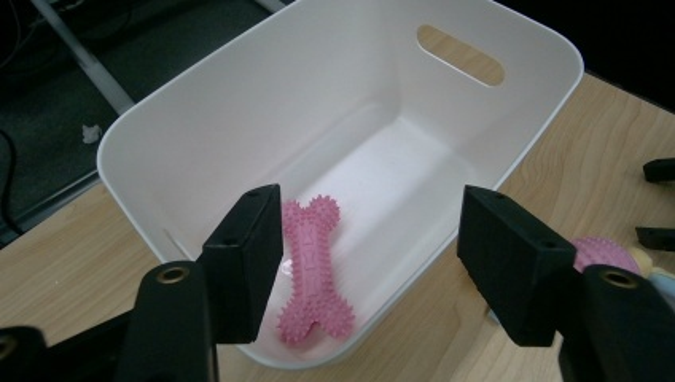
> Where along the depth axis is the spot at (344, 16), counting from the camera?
about 28.0cm
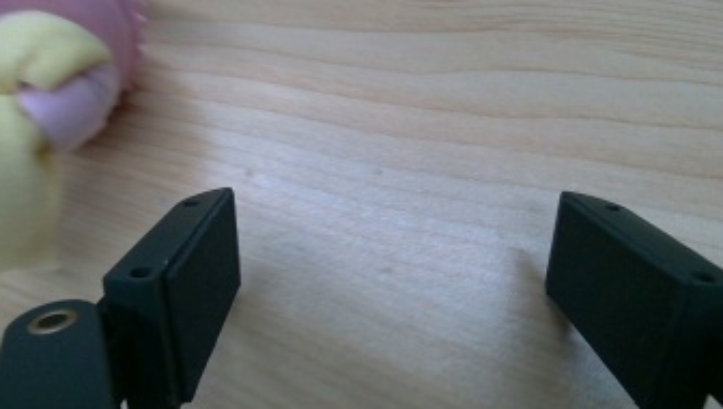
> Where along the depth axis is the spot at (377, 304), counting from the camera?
about 10.2cm
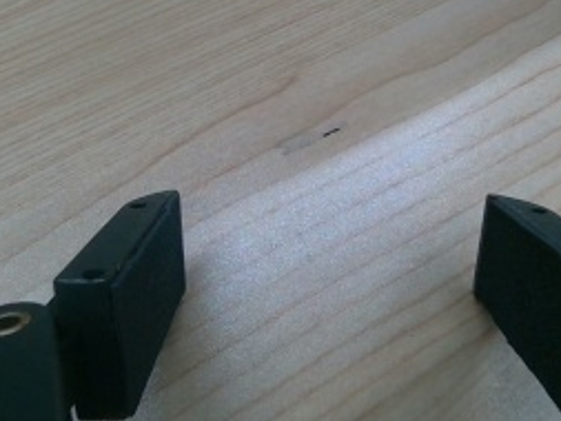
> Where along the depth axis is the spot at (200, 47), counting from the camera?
about 14.1cm
